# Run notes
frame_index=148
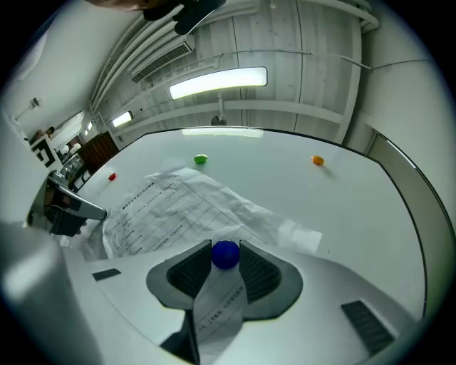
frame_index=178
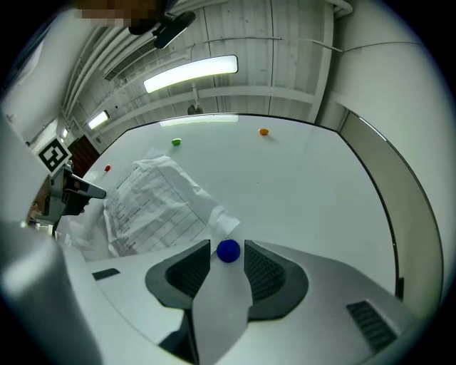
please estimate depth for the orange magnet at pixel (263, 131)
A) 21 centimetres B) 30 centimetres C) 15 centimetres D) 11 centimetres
B)

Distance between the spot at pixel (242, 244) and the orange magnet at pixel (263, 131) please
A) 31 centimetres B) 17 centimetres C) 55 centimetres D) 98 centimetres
A)

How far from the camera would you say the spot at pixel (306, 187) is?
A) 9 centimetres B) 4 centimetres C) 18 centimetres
C)

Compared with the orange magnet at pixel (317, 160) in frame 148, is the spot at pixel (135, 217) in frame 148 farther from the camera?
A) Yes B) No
B)

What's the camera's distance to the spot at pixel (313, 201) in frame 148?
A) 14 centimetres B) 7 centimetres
A)

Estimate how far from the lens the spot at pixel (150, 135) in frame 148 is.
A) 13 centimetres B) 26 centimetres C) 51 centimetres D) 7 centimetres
C)

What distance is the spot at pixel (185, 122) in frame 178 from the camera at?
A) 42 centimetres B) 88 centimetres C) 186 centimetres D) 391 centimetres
A)

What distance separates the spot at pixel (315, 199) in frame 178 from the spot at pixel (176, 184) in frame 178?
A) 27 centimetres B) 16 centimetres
A)

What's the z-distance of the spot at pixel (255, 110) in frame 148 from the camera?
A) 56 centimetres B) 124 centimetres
B)

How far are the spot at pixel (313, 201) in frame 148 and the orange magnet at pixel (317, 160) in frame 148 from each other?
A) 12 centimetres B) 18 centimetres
A)

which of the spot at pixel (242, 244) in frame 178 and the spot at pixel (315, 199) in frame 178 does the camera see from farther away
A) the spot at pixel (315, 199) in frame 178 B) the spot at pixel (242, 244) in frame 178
A)

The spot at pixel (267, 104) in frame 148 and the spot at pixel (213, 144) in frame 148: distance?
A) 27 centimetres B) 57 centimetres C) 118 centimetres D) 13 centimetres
C)

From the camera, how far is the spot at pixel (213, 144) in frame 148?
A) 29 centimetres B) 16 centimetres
A)

